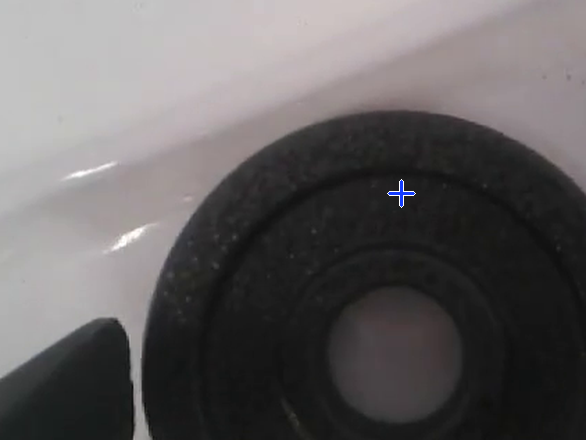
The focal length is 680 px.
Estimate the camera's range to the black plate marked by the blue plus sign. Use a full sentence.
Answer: The black plate marked by the blue plus sign is at a depth of 0.123 m.
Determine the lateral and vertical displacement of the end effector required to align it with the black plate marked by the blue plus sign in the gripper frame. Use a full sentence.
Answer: The lateral and vertical move bringing the gripper in line with the black plate marked by the blue plus sign is 0.001 m right and 0.027 m up.
